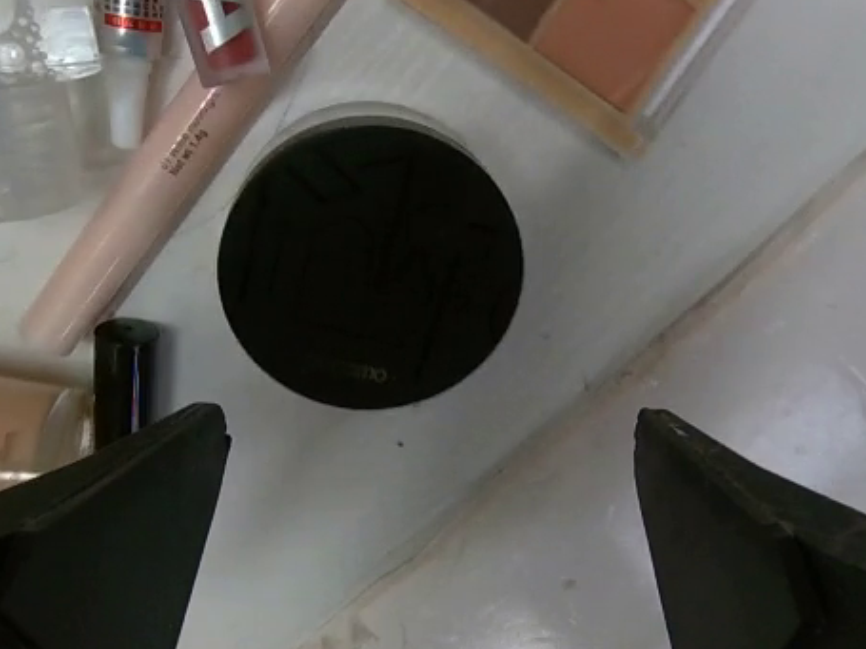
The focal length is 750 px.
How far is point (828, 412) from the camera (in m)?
0.21
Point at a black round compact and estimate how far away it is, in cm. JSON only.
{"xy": [372, 265], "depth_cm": 15.2}
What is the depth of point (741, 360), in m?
0.20
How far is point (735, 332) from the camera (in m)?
0.20
